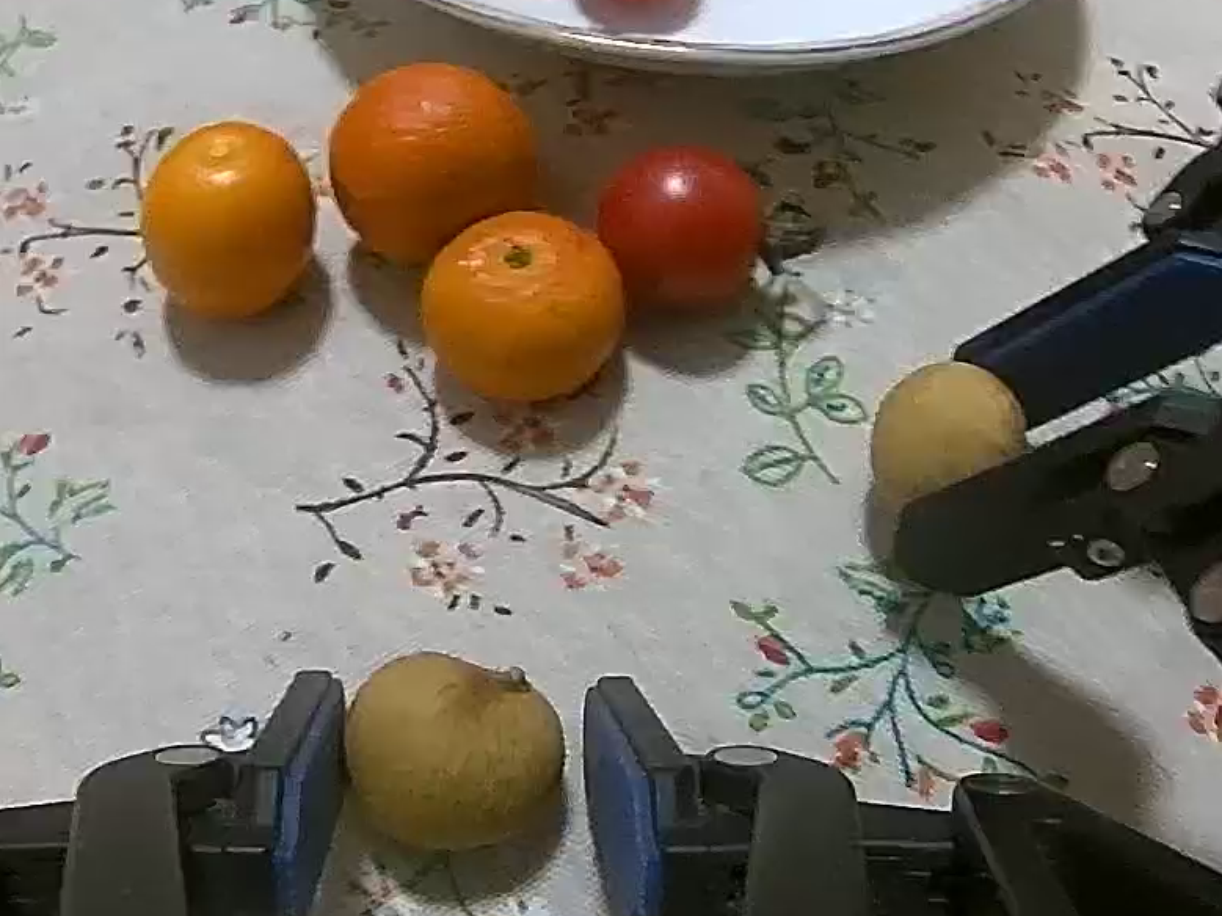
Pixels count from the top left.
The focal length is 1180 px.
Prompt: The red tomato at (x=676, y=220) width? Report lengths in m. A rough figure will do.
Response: 0.03 m

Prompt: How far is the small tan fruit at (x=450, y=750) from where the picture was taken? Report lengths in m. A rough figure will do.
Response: 0.14 m

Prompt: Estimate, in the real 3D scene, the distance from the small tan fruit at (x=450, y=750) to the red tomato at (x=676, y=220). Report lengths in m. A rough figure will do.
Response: 0.09 m

